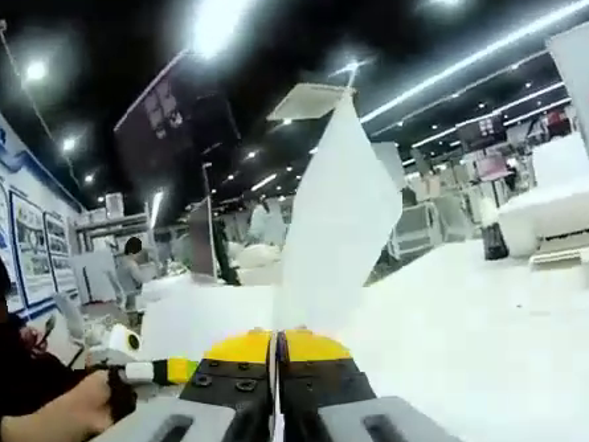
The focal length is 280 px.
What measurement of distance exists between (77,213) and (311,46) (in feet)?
14.603

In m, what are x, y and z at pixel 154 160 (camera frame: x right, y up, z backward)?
(-0.492, 0.209, -0.878)

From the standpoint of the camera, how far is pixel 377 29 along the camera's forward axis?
2.407 metres

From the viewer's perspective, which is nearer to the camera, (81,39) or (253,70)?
(81,39)

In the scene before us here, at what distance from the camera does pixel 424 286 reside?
0.669m

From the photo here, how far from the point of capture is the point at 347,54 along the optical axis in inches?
109.51

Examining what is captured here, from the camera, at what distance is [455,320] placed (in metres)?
0.422

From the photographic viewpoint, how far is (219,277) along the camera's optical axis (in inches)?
29.16

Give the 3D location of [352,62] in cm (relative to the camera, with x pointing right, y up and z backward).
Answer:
(73.5, 189.9, -294.4)

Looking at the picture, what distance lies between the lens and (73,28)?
1248 mm

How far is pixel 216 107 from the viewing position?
692mm

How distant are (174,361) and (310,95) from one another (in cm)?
324.5

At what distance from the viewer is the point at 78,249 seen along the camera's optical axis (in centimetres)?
348.8

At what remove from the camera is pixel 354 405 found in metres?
0.063

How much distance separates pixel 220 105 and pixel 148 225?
13.764ft

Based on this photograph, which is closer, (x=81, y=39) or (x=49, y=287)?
(x=81, y=39)

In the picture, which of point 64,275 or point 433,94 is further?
point 433,94

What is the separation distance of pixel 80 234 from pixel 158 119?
14.111ft

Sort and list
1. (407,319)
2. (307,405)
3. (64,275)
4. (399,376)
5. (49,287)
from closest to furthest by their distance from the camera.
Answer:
(307,405) → (399,376) → (407,319) → (49,287) → (64,275)

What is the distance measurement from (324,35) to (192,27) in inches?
52.39

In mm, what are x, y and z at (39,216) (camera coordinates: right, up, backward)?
(-2867, 5, -2166)

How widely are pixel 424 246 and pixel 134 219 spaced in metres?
4.221

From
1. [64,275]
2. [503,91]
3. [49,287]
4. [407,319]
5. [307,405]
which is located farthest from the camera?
[503,91]
